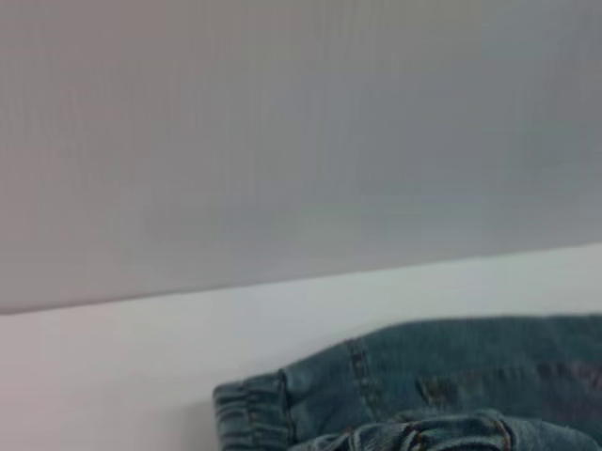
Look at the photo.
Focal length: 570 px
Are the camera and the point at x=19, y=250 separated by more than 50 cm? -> no
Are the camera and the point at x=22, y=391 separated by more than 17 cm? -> yes
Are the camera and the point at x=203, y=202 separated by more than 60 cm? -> no
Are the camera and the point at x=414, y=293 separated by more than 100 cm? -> no
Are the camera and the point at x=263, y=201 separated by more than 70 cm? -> no
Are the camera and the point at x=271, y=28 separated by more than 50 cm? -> no
